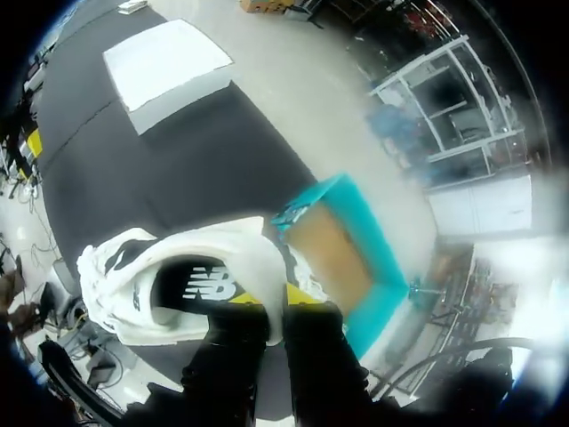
Query: How far back from the lens is the spot at (x=295, y=119)?
Result: 1.46 m
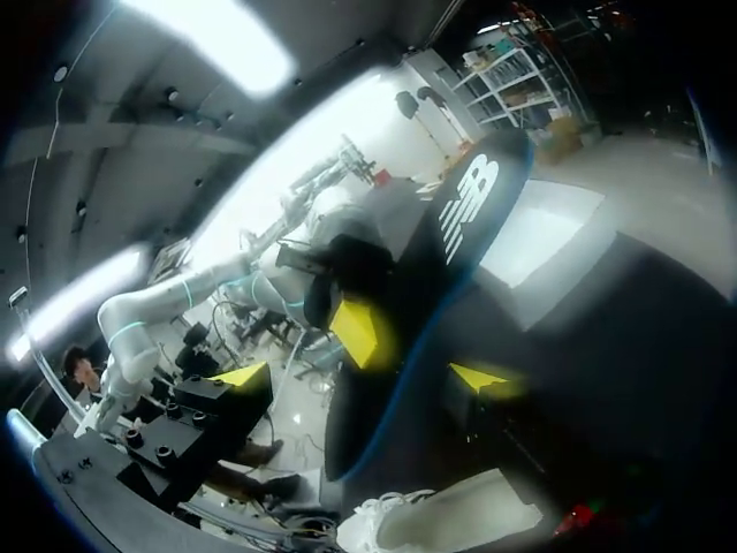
Query: How far back from the lens is the spot at (x=197, y=315)?
Result: 4.49 m
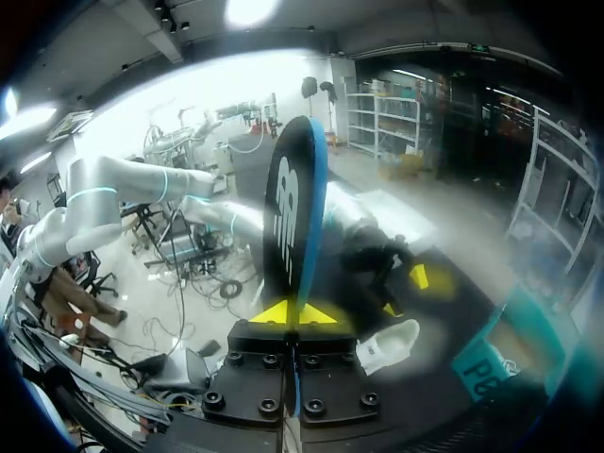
Query: How far back from the lens is the spot at (x=341, y=127)?
Result: 4.63 m
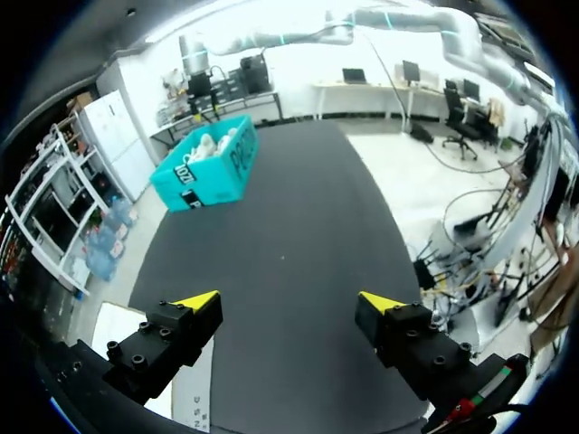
Query: How far back from the lens is the spot at (x=146, y=127)?
Result: 2.37 m
